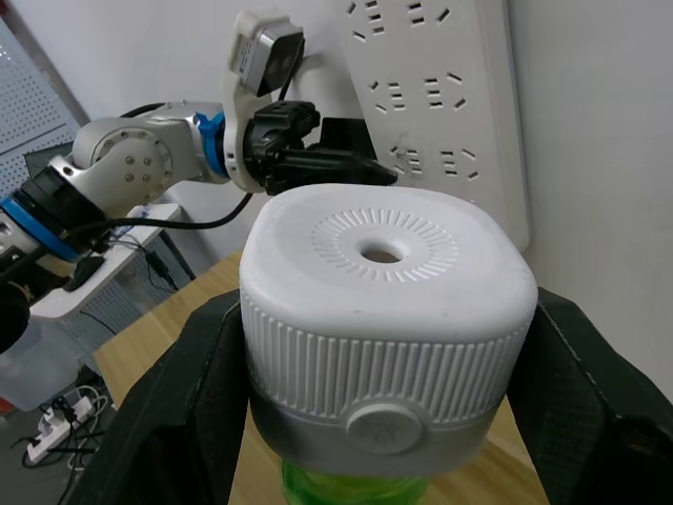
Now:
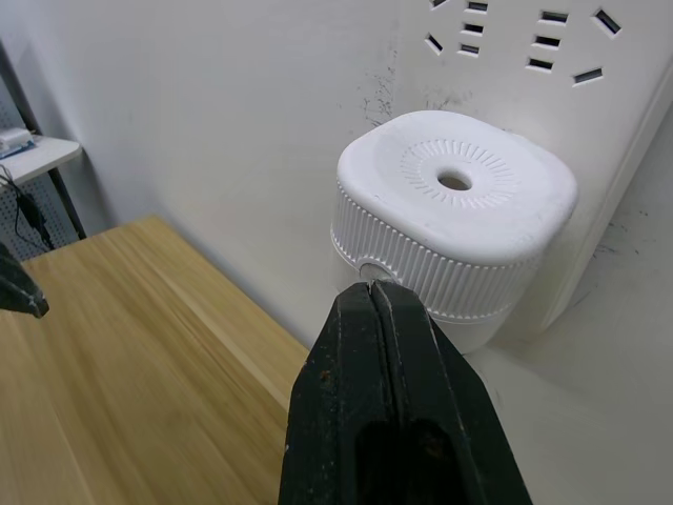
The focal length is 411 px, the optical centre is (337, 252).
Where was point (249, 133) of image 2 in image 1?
hidden
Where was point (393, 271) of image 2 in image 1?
moved
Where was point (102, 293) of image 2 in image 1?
hidden
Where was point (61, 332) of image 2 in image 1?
hidden
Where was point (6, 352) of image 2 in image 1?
hidden
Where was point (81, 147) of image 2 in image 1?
[179, 206]
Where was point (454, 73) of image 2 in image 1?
[398, 115]
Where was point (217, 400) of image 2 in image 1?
hidden
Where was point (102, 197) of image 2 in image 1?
[204, 241]
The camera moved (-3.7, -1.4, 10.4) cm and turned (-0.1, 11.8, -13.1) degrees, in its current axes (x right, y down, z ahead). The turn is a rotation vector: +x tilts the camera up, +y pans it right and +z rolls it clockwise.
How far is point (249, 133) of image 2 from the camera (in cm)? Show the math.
Same point in image 1: hidden, so can't triangulate
Estimated depth ≈ 30.8 cm
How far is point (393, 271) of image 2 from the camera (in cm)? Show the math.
Same point in image 1: it moved, so can't triangulate
Estimated depth ≈ 10.4 cm
